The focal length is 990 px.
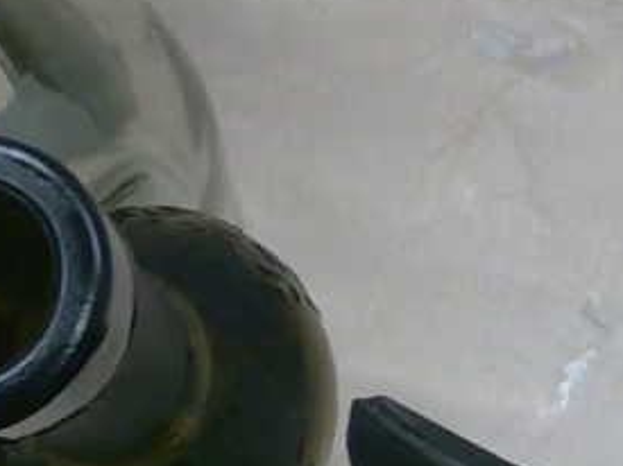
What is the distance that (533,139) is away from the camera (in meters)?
0.400

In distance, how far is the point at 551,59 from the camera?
1.342ft

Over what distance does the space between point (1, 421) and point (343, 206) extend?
1.017 feet

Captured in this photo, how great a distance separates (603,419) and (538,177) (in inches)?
3.57

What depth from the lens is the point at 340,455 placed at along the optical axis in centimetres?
36.9

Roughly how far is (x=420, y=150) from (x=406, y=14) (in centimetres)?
6.0

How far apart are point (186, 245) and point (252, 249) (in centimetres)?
1.9

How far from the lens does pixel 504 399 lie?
0.374 meters

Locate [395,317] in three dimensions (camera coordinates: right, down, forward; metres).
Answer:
(0.029, 0.031, 0.383)

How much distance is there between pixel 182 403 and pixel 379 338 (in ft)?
0.791

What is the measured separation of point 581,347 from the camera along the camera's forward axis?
14.94 inches

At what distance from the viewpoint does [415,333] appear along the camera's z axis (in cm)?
38.1

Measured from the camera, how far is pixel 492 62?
40.9 cm

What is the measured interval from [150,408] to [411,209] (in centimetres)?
27.2

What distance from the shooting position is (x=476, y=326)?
1.252 ft

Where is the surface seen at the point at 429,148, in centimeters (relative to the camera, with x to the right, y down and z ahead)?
(4.4, -3.4, 40.0)

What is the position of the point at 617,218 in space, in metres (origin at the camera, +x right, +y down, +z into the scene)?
(0.110, -0.006, 0.392)

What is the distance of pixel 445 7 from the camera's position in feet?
1.365
